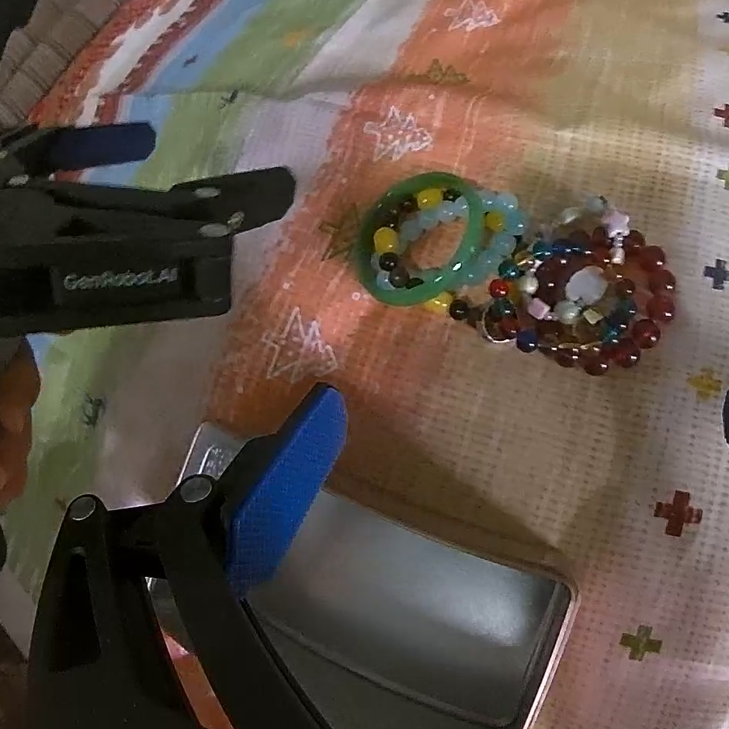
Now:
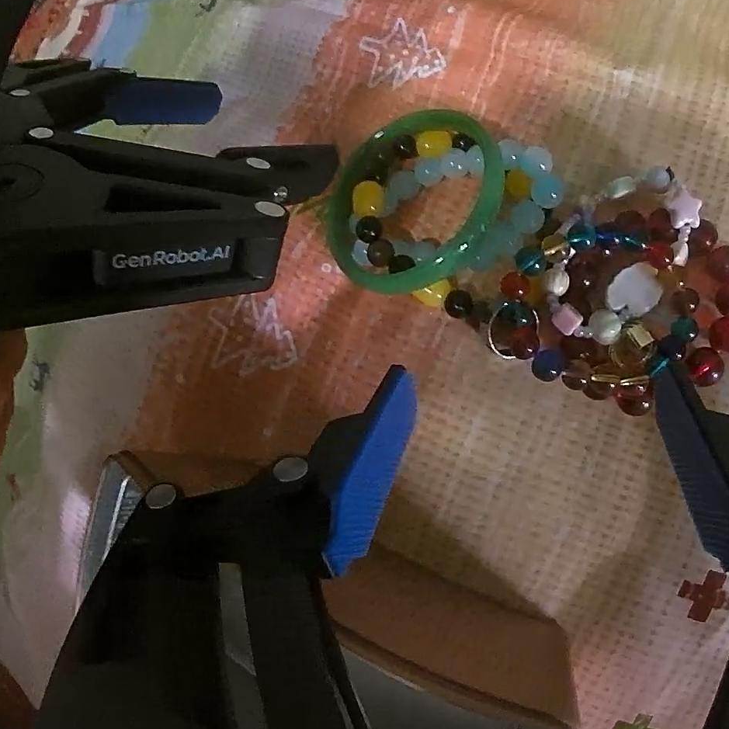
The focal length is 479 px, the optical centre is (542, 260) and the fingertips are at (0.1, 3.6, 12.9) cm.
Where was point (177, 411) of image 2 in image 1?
[237, 415]
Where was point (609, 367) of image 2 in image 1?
[572, 339]
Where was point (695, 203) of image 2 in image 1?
[624, 219]
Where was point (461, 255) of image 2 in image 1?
[456, 272]
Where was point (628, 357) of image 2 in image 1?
[585, 331]
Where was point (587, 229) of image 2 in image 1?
[545, 245]
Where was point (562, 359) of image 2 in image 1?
[537, 335]
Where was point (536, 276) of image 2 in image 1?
[513, 282]
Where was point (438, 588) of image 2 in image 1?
[452, 534]
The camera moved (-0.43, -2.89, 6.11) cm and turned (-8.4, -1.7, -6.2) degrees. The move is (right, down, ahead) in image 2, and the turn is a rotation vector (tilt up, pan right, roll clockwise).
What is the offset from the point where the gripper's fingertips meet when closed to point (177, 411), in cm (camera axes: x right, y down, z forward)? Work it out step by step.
Same point in image 1: (237, 415)
Lens distortion: too large to triangulate
Estimated depth ≈ 14.4 cm
Right of the camera ≈ -14.8 cm
Down from the camera ≈ 6.1 cm
From the fingertips = (right, down, depth) − fingertips = (-14.8, 6.1, 14.4) − (0.1, 3.6, 12.9) = (-14.9, 2.5, 1.5) cm
If I closed now, would that point be between the fingertips? no
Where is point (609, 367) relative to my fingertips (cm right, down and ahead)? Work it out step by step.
Same point in image 1: (572, 339)
Lens distortion: small
With the camera's turn undone = (572, 339) rotated by (8.4, 1.7, 6.2) degrees = (581, 272)
Parallax in y = 272 − 367 = -95 px
Pixels from centre = 272 − 260 = 12 px
Depth = (focal length × move down − pixels from centre × move ahead) / parallax = (479 × (-2.89) − 12 × 6.11) / (-95) = (-1384.31 − 73.32) / (-95) = -1457.63 / (-95) = 15.3 cm
Right of the camera = (x − centre x) × depth / focal length = (609 − 542) × 15.3 / 479 = 2.1 cm
Down from the camera = (y − centre y) × depth / focal length = (367 − 260) × 15.3 / 479 = 3.4 cm
From the fingertips = (right, down, depth) − fingertips = (2.1, 3.4, 15.3) − (0.1, 3.6, 12.9) = (2.0, -0.2, 2.4) cm
If I closed now, would that point be between the fingertips? no
